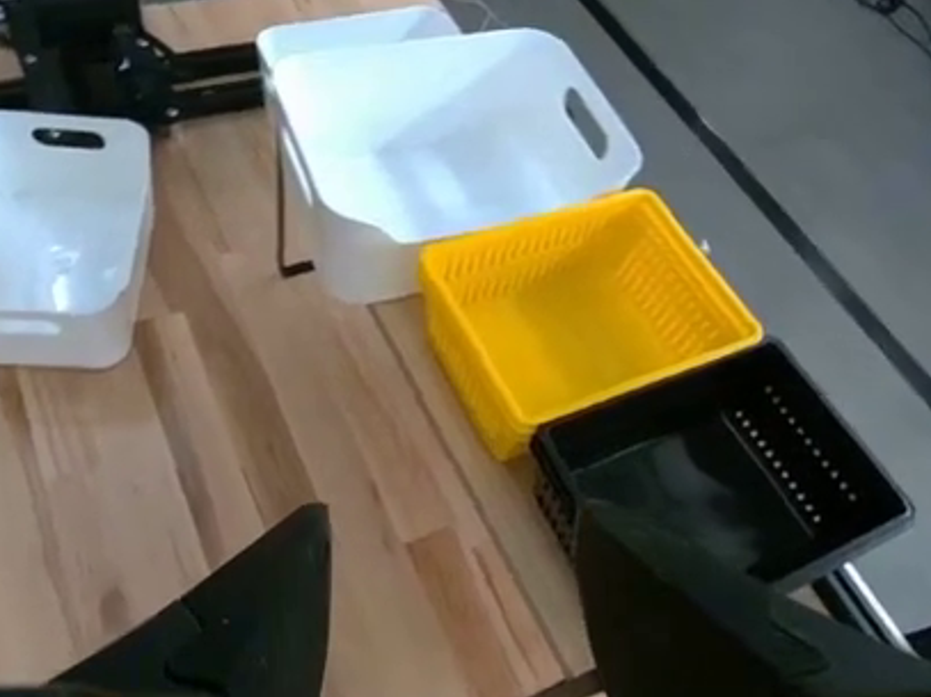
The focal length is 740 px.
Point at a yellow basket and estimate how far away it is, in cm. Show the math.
Location: (584, 302)
Endpoints: (442, 365), (694, 246)
Size in the image = sqrt((694 - 442)^2 + (365 - 246)^2) = 279 px
True size: about 15.7 cm
Distance = focal length * true size / size in the image = 740 * 15.7 / 279 = 41.6 cm
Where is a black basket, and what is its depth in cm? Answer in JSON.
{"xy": [726, 451], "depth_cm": 41.1}
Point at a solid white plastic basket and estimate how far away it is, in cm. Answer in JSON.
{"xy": [35, 245], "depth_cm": 61.5}
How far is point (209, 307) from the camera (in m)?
0.617
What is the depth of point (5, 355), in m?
0.547
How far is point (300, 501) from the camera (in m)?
0.544
